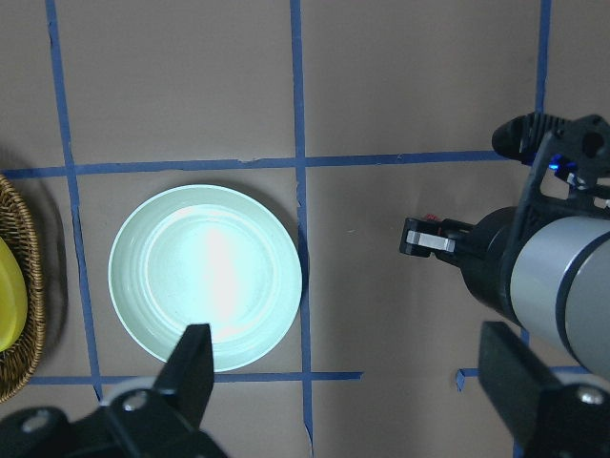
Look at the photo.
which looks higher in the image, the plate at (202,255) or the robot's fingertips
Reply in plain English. The plate at (202,255) is higher in the image.
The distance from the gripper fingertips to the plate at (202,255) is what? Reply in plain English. The gap between the jaw tips and the plate at (202,255) is about 33.1 cm.
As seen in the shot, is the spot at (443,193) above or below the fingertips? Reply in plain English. In the shot, the spot at (443,193) is above the fingertips.
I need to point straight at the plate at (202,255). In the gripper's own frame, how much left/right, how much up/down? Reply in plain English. The sideways and vertical offset from the gripper's axis to the plate at (202,255) is 13.3 cm left and 5.3 cm down.
